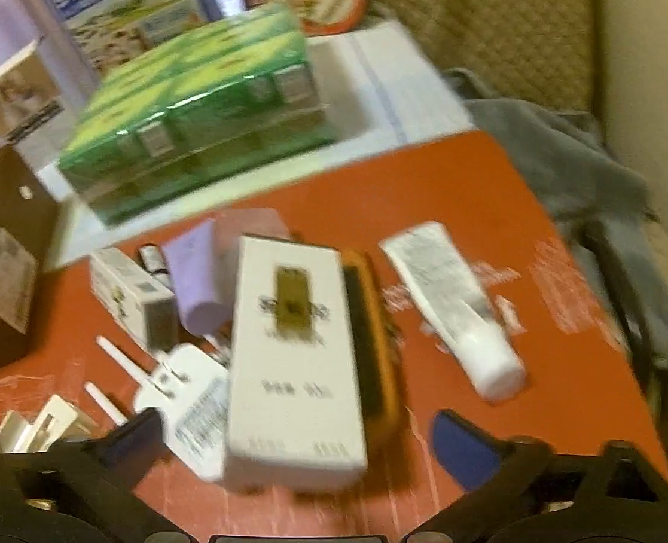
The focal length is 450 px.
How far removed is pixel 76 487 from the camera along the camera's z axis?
0.209ft

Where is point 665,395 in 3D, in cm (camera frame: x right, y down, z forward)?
(73.1, 24.8, 75.0)

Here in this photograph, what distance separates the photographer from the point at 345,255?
12.05 inches

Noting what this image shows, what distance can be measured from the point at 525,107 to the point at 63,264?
2.193 ft

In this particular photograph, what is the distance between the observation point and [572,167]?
1.967 feet

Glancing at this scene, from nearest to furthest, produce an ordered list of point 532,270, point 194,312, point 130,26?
point 194,312
point 532,270
point 130,26

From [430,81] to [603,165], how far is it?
336mm

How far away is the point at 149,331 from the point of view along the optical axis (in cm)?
27.8

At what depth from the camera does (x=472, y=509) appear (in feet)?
0.209

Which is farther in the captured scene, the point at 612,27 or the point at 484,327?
the point at 612,27

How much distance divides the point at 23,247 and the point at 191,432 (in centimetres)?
33.8

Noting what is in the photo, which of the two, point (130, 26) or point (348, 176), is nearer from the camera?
point (348, 176)

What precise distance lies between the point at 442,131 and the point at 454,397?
25.3 cm

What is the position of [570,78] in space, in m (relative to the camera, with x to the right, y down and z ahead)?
(0.461, -0.379, 0.725)

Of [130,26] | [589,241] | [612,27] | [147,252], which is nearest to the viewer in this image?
[589,241]

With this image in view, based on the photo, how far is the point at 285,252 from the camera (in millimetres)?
263

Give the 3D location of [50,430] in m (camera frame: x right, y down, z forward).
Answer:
(-0.172, 0.095, 0.221)

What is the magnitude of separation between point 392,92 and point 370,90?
0.028 m

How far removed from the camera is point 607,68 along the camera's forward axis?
2.376ft

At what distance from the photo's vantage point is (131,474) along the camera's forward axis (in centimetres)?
9.4

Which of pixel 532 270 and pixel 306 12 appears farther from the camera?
pixel 306 12

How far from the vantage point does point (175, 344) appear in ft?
0.962

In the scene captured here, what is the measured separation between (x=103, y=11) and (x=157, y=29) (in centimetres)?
9.4
